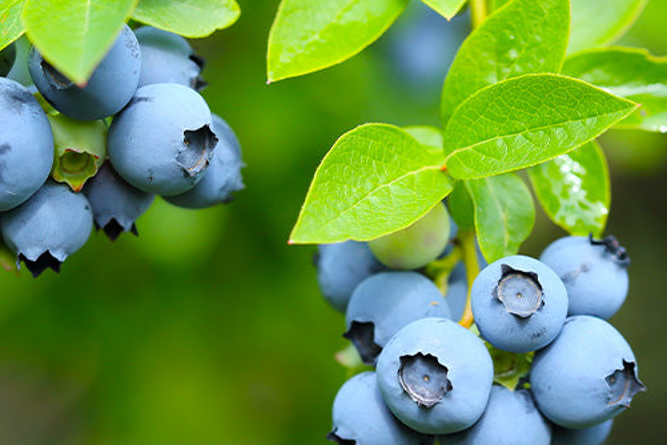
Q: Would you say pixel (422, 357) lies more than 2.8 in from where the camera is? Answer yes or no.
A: yes
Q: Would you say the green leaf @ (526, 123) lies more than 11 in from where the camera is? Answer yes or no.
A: no
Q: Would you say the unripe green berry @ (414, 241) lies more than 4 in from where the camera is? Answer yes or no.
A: yes
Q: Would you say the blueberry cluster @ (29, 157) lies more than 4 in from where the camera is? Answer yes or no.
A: yes
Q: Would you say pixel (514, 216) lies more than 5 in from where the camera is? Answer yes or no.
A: yes
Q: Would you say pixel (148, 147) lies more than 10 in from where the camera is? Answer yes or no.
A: no
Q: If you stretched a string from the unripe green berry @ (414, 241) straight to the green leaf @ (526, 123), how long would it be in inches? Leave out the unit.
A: 1
